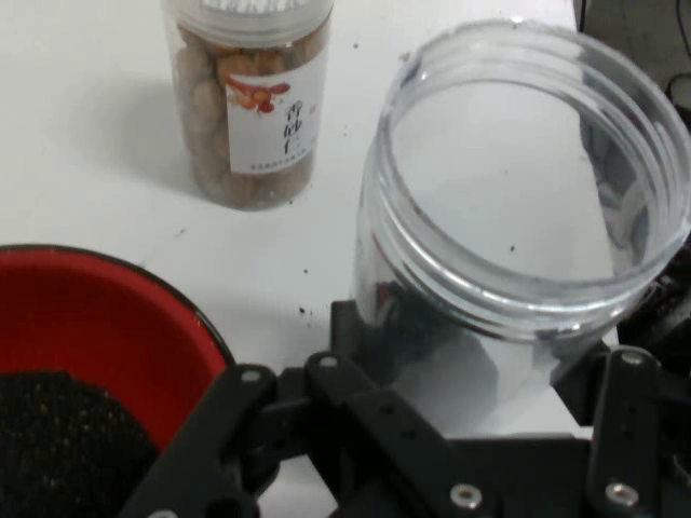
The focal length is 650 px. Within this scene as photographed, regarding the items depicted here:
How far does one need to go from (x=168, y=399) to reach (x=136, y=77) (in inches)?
7.42

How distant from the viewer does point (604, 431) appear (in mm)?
112

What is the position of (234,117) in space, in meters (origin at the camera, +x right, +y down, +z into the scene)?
(-0.044, -0.056, 0.259)

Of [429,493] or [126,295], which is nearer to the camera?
[429,493]

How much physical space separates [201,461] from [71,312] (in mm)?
155

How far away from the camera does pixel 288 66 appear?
0.792 ft

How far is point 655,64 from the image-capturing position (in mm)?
1213

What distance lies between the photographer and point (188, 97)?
266 millimetres

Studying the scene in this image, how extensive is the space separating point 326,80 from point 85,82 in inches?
5.01

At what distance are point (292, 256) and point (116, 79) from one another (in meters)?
0.140

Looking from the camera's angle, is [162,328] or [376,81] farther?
[376,81]

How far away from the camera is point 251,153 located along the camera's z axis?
27.9 centimetres

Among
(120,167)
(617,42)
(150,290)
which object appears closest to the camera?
(150,290)

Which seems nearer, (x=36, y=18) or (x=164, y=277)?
(x=164, y=277)

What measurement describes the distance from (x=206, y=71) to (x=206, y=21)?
0.084 feet

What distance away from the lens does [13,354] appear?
0.831 feet

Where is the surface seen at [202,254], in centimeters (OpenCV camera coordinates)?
(-6.7, -0.2, 30.4)

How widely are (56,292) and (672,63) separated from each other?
1268 mm

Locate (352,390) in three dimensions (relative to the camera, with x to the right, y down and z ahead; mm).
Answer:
(1, 27, 132)

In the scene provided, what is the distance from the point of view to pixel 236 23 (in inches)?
8.63

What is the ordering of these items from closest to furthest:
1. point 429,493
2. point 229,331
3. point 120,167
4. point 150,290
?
1. point 429,493
2. point 150,290
3. point 229,331
4. point 120,167

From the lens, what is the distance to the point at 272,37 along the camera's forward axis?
0.742 ft

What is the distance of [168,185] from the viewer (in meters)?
0.320
